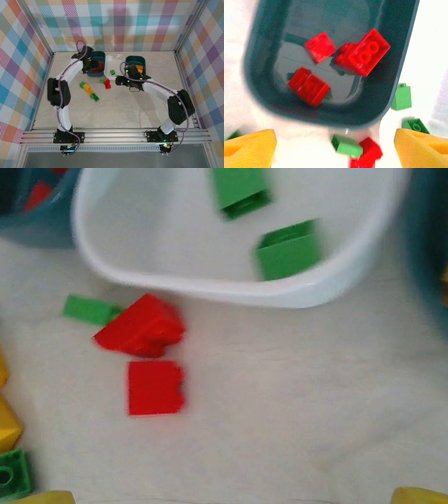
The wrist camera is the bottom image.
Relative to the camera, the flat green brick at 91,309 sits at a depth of twenty-four centimetres.
